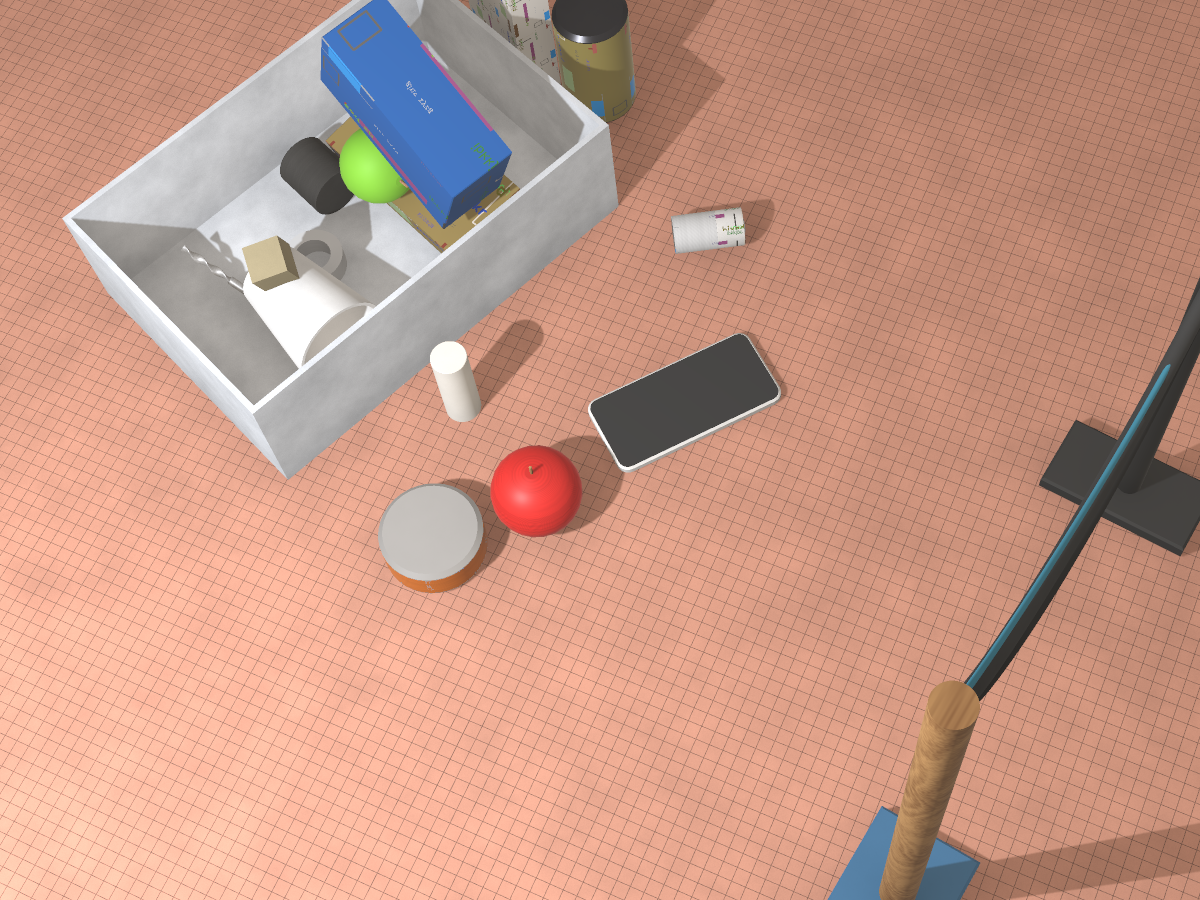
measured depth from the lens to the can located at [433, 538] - 1.46 m.
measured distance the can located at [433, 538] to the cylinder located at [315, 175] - 0.36 m.
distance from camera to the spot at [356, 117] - 1.52 m.
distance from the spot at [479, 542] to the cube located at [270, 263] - 0.29 m.
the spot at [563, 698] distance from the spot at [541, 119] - 0.52 m.
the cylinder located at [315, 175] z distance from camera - 1.60 m.
